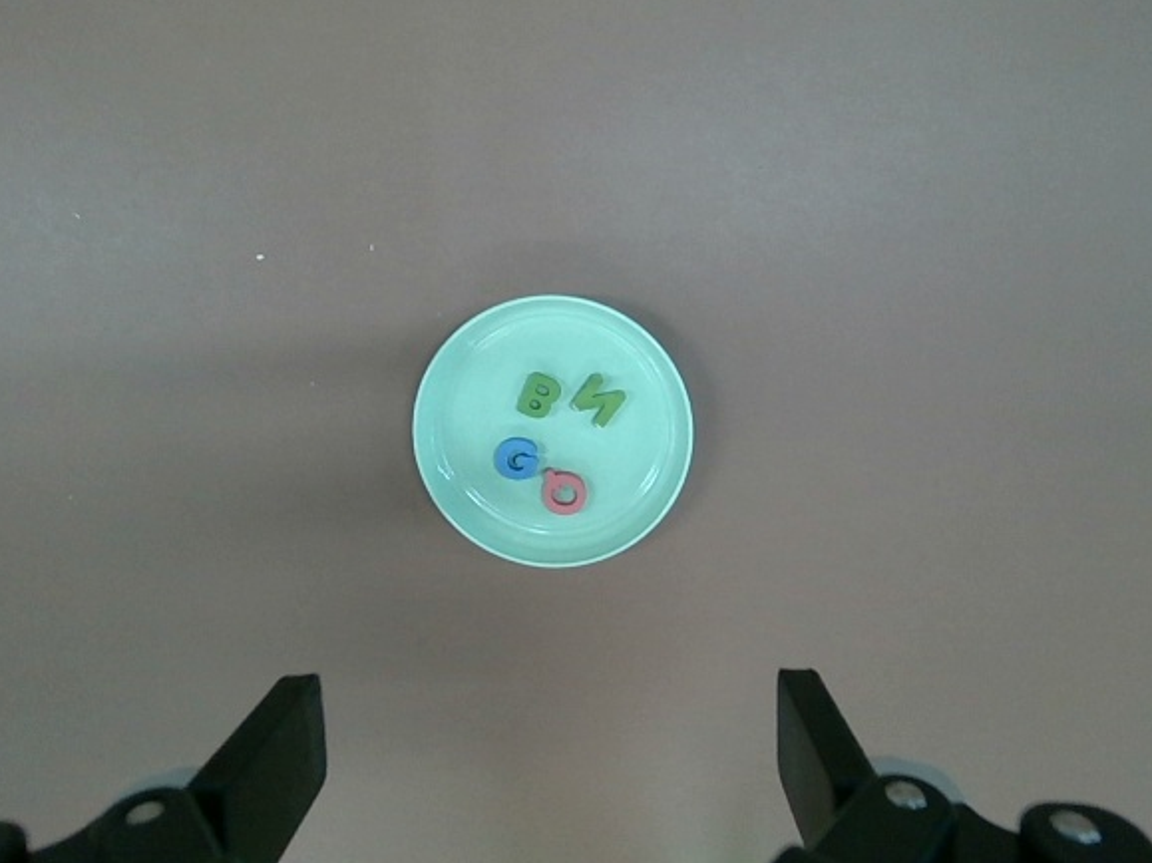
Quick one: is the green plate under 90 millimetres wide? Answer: no
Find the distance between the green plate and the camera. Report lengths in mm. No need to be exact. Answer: 559
